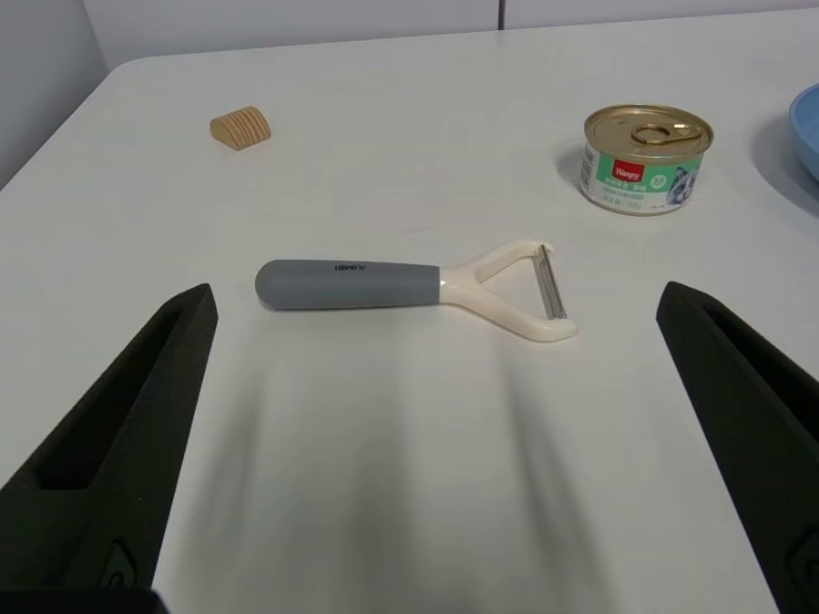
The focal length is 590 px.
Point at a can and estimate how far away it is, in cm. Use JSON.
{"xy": [649, 139], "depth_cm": 31.2}
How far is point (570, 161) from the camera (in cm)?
36.9
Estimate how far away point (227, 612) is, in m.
0.177
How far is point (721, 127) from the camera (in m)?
0.391
